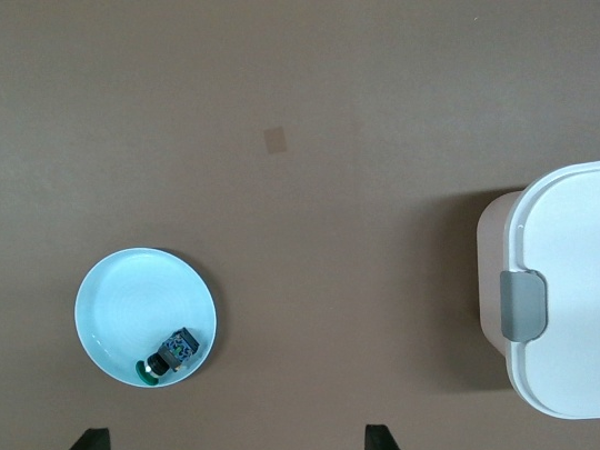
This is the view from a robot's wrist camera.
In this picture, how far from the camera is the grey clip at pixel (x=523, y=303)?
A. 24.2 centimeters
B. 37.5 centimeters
B
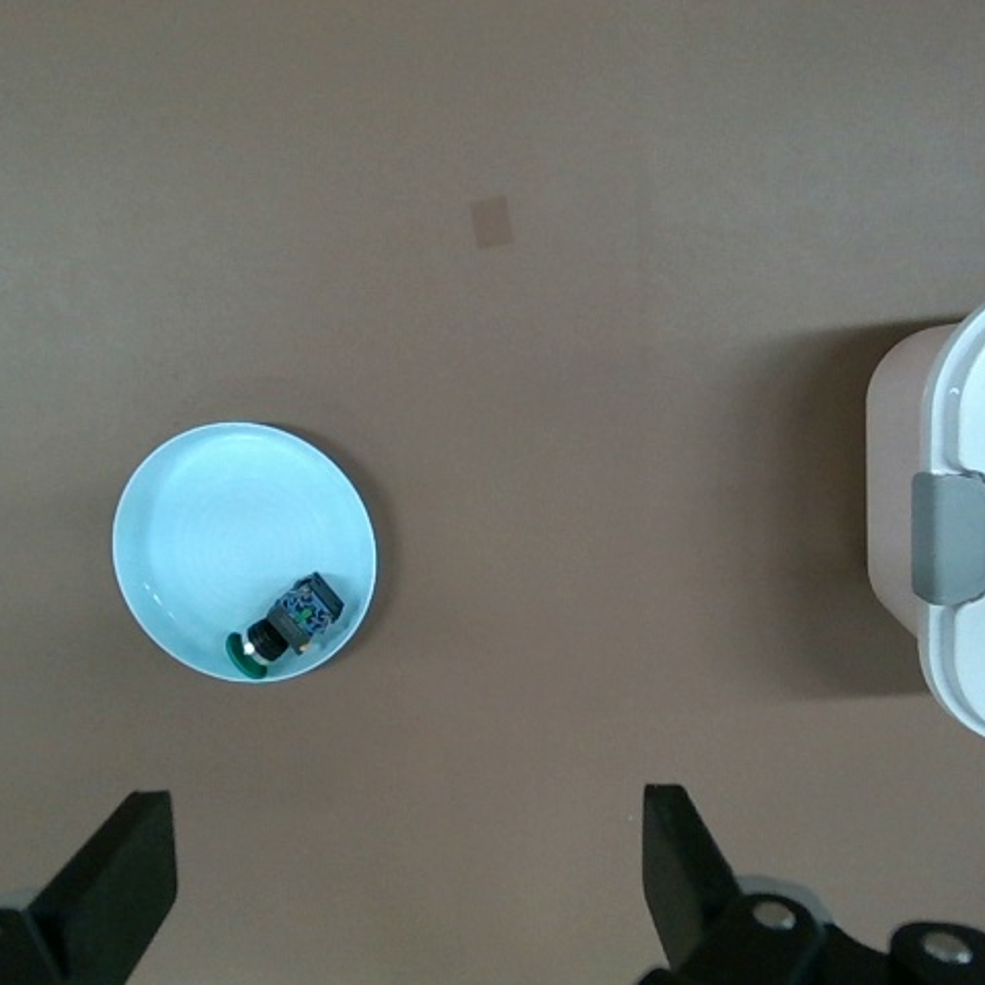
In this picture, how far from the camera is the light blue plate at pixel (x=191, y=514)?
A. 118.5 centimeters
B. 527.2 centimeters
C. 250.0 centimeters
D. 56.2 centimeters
D
